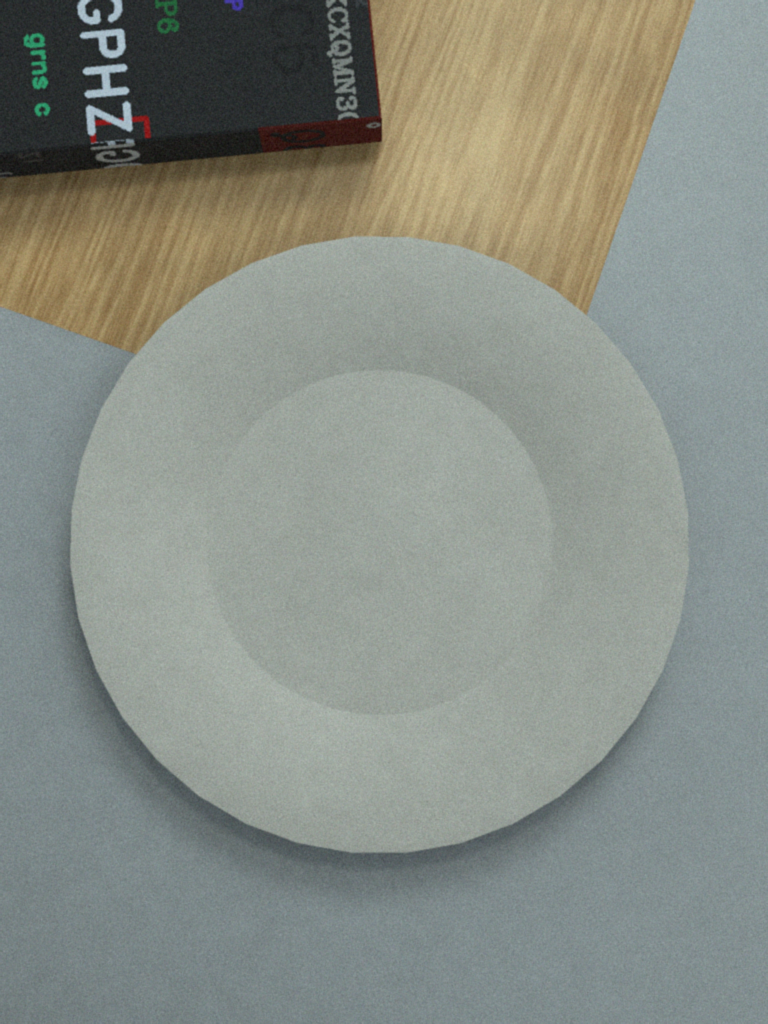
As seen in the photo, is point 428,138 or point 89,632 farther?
point 428,138

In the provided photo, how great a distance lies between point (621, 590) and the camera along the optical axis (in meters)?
0.48

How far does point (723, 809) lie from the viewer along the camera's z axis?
489 millimetres

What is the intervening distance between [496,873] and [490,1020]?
48 mm

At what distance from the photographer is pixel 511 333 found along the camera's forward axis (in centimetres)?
49.3

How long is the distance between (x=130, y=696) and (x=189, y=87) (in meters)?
0.21

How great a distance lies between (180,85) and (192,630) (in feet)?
0.61

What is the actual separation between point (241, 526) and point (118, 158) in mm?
135

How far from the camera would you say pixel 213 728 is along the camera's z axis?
480 millimetres

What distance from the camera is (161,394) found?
19.28 inches

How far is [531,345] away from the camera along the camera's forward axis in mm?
492

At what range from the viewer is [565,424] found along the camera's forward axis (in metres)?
0.49

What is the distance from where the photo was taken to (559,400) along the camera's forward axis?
492 millimetres

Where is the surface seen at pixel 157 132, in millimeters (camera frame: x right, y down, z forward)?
(-77, -128, 487)

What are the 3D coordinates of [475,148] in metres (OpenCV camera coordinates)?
(0.032, -0.129, 0.511)

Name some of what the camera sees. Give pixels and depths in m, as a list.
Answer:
- plate [379, 544]: 0.493 m

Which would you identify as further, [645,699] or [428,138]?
[428,138]
